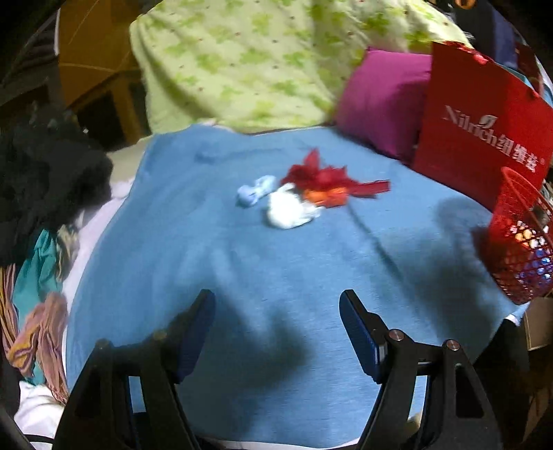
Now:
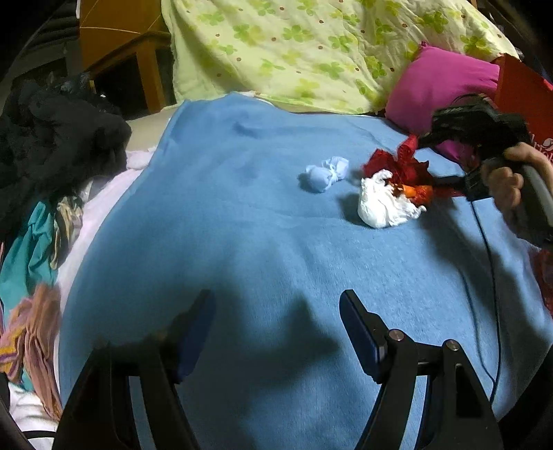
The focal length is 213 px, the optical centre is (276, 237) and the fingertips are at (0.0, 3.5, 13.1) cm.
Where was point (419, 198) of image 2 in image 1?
[328, 200]
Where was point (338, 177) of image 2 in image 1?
[264, 192]
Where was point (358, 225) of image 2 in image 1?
[272, 229]
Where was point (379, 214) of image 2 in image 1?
[284, 218]
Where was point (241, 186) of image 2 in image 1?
[194, 208]
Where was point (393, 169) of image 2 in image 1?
[304, 180]
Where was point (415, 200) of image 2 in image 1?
[323, 203]
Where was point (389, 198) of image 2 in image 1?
[294, 204]
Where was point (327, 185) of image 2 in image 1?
[252, 200]
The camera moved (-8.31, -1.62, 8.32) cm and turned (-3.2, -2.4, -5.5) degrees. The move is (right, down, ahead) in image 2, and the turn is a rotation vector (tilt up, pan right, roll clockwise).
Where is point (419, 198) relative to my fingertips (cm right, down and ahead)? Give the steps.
In image 1: (328, 200)
Lens distortion: too large to triangulate
Depth by eye ≈ 22.6 cm
Right of the camera ≈ 18.5 cm
Down from the camera ≈ -5.0 cm
Offset = (right, down, depth) − fingertips = (18.5, -5.0, 22.6) − (0.0, 3.5, 13.1) = (18.5, -8.5, 9.5) cm
Between the fingers? no
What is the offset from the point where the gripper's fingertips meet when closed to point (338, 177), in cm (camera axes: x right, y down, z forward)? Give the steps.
In image 1: (264, 192)
Lens distortion: too large to triangulate
Depth by eye ≈ 28.1 cm
Right of the camera ≈ 8.8 cm
Down from the camera ≈ -8.5 cm
Offset = (right, down, depth) − fingertips = (8.8, -8.5, 28.1) − (0.0, 3.5, 13.1) = (8.8, -12.0, 15.0) cm
Between the fingers? no
